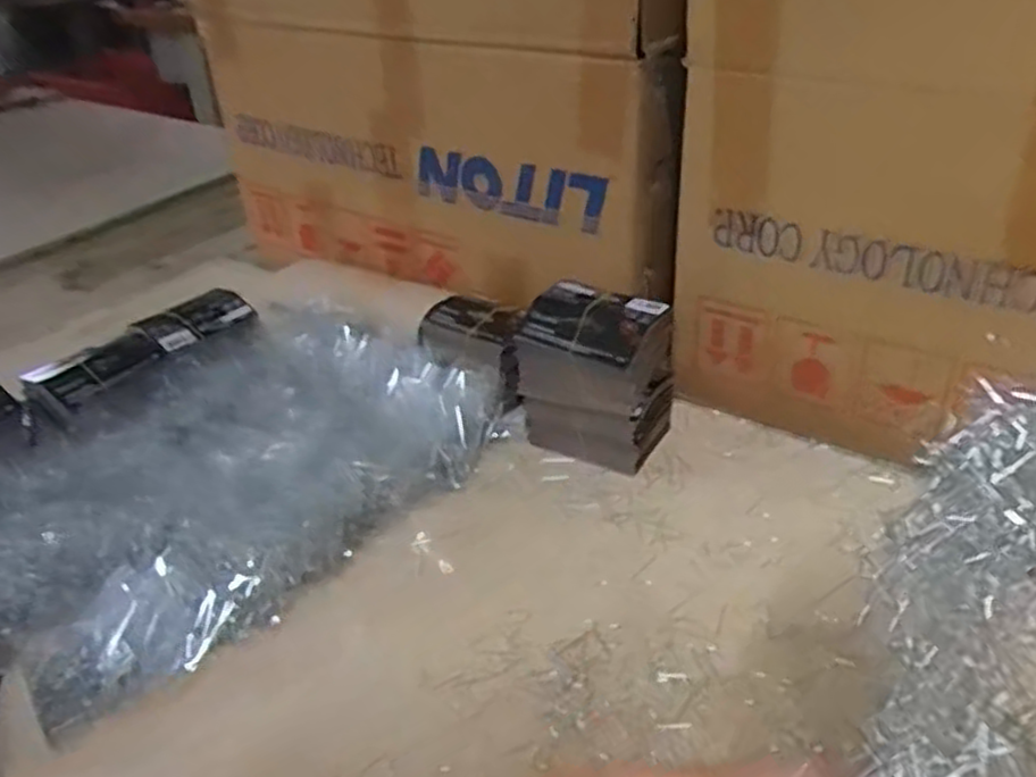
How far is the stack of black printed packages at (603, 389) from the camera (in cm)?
69.6
